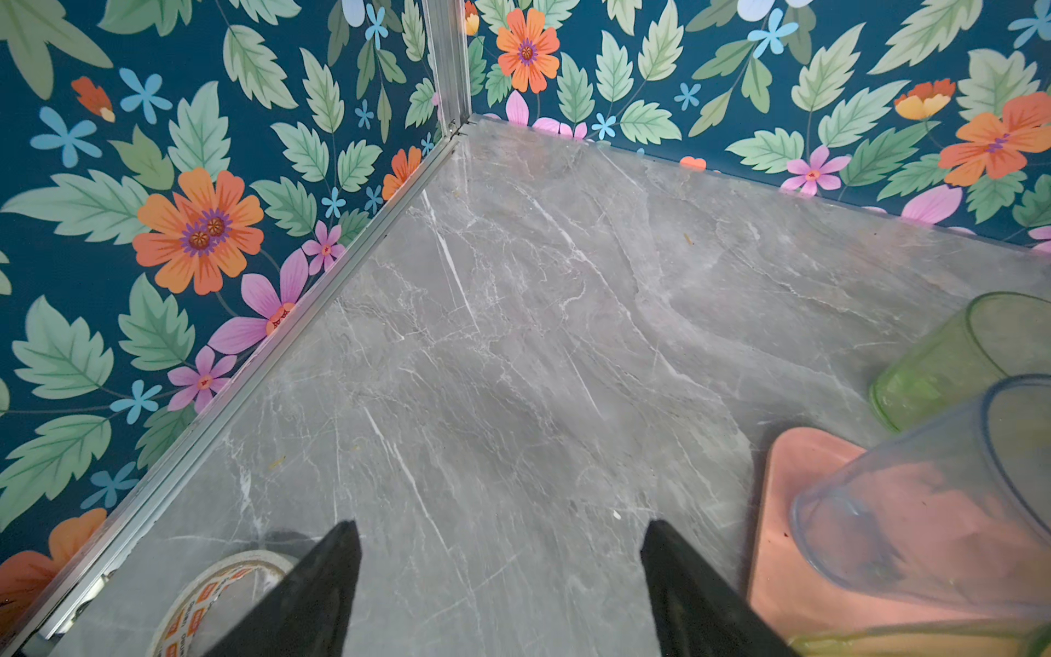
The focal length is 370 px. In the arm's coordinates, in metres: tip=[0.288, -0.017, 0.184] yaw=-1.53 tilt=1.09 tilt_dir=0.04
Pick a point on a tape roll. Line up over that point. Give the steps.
Tape roll: pixel (195, 596)
Spot straight below the gripper: (499, 585)
Error right in the image: about -0.181 m
Error up in the image: about -0.004 m
Image right, in the arm's axes = (cos(yaw), sin(yaw)) = (cos(-1.53), sin(-1.53)) = (0.041, -0.999)
Image up, in the arm's axes = (-sin(yaw), cos(yaw)) = (0.999, 0.041)
Move = error right * image right + error up * image up = -0.181 * (0.041, -0.999) + (-0.004) * (0.999, 0.041) = (-0.011, 0.181) m
New position = tip + move = (0.288, -0.017) + (-0.011, 0.181) = (0.277, 0.164) m
Distance to move = sqrt((-0.011)^2 + 0.181^2) = 0.181 m
Lined up before the move (within 0.02 m)? 0.181 >= 0.02, so no
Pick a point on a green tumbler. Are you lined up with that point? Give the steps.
Green tumbler: pixel (925, 388)
Spot straight below the gripper: (499, 585)
Error right in the image: about 0.294 m
Error up in the image: about 0.101 m
Image right, in the arm's axes = (cos(yaw), sin(yaw)) = (cos(-1.53), sin(-1.53)) = (0.041, -0.999)
Image up, in the arm's axes = (-sin(yaw), cos(yaw)) = (0.999, 0.041)
Move = error right * image right + error up * image up = 0.294 * (0.041, -0.999) + 0.101 * (0.999, 0.041) = (0.113, -0.290) m
New position = tip + move = (0.288, -0.017) + (0.113, -0.290) = (0.401, -0.307) m
Distance to move = sqrt(0.113^2 + (-0.290)^2) = 0.311 m
Lined up (within 0.02 m)? 0.311 >= 0.02, so no
